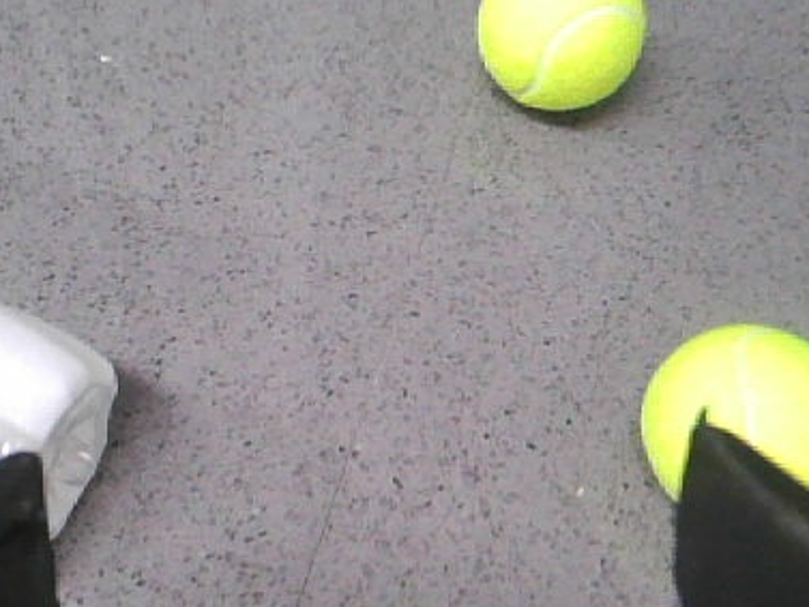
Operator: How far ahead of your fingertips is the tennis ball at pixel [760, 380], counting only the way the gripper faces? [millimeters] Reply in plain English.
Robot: Something like 181mm.
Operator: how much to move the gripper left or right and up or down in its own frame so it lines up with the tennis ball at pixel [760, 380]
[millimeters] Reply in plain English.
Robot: Move 122mm right and 84mm down.
